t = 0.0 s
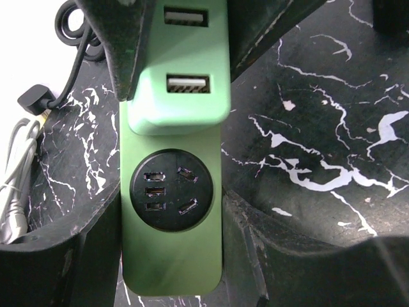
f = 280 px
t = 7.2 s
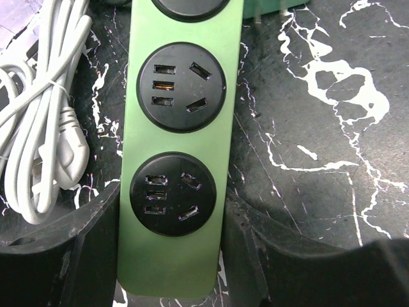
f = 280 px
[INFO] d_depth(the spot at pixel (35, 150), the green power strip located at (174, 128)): 0.061 m
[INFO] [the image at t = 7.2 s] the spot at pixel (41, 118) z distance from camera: 0.178 m
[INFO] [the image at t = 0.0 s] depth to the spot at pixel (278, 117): 0.162 m
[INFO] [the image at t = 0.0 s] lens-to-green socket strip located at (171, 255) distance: 0.117 m
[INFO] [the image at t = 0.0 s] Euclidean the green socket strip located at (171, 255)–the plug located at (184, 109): 0.068 m
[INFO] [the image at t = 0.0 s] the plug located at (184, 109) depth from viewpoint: 0.081 m
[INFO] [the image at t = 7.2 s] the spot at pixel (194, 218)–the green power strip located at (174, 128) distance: 0.038 m
